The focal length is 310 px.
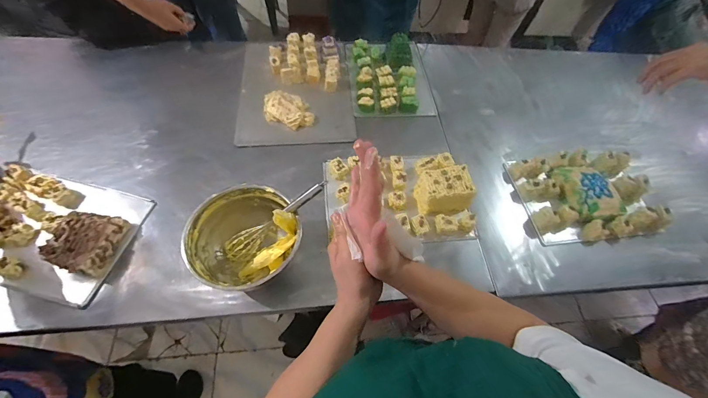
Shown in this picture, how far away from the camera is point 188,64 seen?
40.34 inches

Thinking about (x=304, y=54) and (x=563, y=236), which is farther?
(x=304, y=54)

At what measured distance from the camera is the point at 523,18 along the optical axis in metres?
1.701

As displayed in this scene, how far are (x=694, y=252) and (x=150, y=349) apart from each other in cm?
182.0

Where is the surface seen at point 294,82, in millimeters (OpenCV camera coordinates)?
(-187, -366, 979)

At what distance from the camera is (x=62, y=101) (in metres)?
0.919

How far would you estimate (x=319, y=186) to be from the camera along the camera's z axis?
0.578 m

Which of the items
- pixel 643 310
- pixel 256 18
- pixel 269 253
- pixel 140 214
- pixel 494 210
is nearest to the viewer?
pixel 269 253

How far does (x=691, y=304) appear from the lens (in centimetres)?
86.3

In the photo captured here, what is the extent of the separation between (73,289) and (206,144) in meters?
0.425

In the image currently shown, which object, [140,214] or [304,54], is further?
[304,54]

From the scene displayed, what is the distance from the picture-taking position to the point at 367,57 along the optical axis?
3.410 feet

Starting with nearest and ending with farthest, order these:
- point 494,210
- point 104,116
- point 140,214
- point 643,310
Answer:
point 140,214 < point 494,210 < point 104,116 < point 643,310

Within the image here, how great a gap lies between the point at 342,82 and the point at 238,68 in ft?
1.108

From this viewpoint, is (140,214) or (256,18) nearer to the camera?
(140,214)

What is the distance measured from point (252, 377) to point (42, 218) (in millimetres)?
926

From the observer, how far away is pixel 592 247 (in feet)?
2.505

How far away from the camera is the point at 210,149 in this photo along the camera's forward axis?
82.5 cm

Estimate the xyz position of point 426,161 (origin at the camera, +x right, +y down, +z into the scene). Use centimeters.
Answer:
(18.7, -9.7, 81.0)

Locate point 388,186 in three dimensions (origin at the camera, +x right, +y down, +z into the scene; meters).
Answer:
(0.086, -0.030, 0.788)

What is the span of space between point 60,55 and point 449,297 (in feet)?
4.455

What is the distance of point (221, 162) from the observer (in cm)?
80.7

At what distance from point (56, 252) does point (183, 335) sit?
0.807 meters
